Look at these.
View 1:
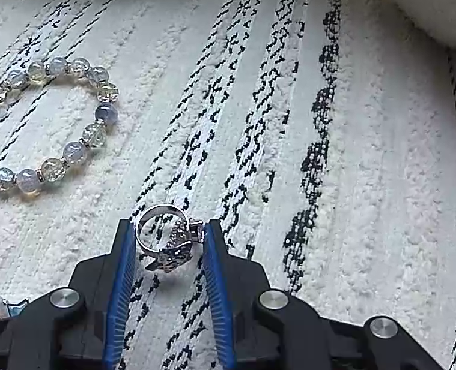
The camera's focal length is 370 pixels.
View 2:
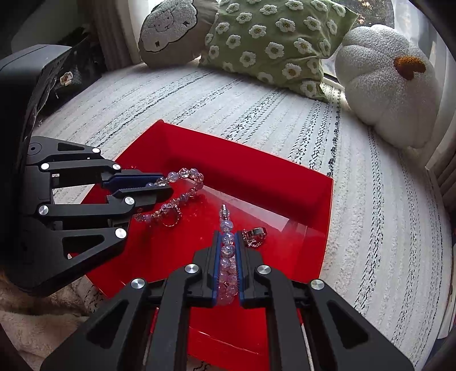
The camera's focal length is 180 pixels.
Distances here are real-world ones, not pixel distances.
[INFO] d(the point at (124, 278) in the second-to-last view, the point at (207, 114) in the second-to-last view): 9.4 cm
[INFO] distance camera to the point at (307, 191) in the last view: 17.0 cm
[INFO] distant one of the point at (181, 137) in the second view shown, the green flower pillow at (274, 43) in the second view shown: the green flower pillow at (274, 43) in the second view shown
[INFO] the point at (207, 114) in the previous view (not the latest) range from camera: 16.5 cm
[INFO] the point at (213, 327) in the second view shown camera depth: 12.1 cm
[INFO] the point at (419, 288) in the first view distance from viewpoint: 14.1 cm
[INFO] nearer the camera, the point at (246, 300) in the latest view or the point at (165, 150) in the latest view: the point at (246, 300) in the latest view
